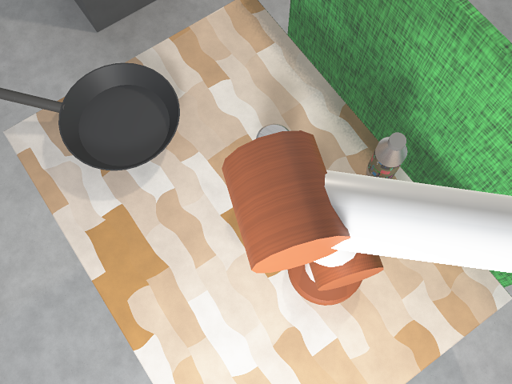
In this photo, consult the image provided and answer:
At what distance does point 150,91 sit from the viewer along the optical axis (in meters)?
1.122

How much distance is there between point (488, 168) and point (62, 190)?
0.839 m

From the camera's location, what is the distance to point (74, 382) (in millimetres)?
1695

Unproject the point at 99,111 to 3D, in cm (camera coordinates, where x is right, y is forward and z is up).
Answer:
(-32.4, 110.6, 16.6)

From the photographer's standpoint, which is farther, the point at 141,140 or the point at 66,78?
the point at 66,78

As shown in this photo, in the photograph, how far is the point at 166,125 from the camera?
1.095m

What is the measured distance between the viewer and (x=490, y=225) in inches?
20.76

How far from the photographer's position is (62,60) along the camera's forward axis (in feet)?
6.896

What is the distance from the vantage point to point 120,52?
2114 millimetres

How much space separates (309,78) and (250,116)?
15.4 centimetres

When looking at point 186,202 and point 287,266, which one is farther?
point 186,202

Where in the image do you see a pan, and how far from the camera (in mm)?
(114, 115), 1103 mm

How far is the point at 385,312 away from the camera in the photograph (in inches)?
38.17

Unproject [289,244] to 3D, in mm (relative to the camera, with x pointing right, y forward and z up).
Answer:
(30, 491, -48)

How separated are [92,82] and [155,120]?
15.2 cm

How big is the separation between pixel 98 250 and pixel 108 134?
24.1cm

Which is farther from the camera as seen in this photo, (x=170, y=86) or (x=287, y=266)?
(x=170, y=86)

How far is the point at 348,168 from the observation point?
1066 mm
